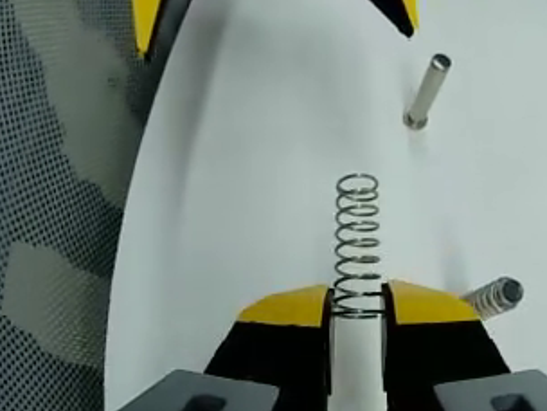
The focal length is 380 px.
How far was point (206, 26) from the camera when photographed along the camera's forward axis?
10.91 inches

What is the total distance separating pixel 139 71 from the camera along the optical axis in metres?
0.260

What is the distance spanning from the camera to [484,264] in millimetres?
194

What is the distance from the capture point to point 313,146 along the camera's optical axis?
230 mm

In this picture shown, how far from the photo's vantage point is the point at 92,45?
0.724 feet

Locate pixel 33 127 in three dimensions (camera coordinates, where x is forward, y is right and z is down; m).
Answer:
(0.189, -0.143, -0.036)

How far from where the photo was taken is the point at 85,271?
22.2 cm

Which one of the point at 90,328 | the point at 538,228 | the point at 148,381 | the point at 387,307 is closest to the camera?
the point at 387,307

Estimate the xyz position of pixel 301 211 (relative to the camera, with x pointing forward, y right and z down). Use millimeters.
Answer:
(213, 15, 4)

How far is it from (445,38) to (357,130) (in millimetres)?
129

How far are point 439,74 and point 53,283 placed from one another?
25.9 centimetres

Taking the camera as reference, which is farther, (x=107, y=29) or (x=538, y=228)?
(x=107, y=29)

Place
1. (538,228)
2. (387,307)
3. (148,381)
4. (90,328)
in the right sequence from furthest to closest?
(90,328), (538,228), (148,381), (387,307)

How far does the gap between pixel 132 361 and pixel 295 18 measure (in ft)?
0.883

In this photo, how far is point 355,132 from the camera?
0.766ft

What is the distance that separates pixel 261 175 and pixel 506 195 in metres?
0.154

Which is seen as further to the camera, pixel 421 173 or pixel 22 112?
pixel 421 173

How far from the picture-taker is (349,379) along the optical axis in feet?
0.573

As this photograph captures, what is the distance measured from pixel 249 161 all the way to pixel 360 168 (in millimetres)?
67

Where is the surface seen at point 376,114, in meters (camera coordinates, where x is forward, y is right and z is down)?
(0.238, 0.068, -0.059)

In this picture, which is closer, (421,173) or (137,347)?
(137,347)

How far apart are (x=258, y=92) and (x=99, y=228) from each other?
0.462ft

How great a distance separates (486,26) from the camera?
0.908ft
